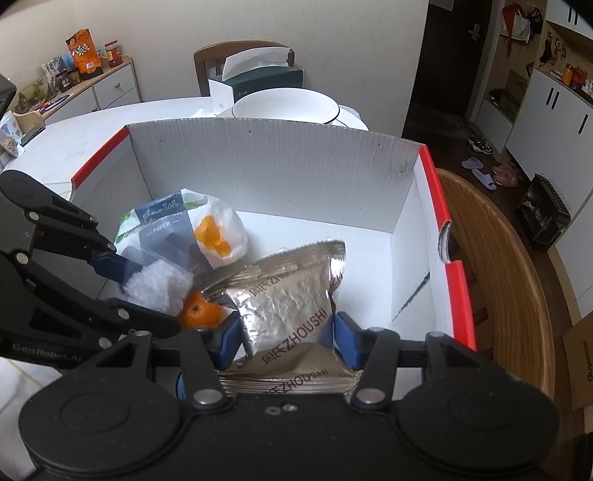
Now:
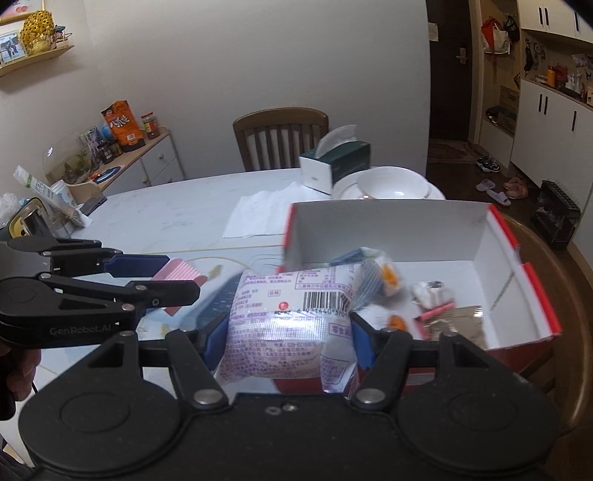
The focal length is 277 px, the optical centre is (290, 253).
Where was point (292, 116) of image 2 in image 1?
hidden
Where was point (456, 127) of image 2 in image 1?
[454, 100]
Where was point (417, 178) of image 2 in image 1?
[328, 103]
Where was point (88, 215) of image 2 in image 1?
[24, 145]
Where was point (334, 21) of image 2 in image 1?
out of view
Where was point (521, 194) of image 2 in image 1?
[510, 183]
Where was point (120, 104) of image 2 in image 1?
[82, 32]
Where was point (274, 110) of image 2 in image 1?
[238, 43]
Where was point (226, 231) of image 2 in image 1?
hidden
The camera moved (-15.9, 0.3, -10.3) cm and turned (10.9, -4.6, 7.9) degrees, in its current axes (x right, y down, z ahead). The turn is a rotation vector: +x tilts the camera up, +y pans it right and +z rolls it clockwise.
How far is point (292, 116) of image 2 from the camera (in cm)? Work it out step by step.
In image 1: hidden, so can't triangulate
Depth ≈ 110.2 cm
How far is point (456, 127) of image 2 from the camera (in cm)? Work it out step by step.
In image 1: (454, 100)
Lens distortion: too large to triangulate
Depth ≈ 236.4 cm
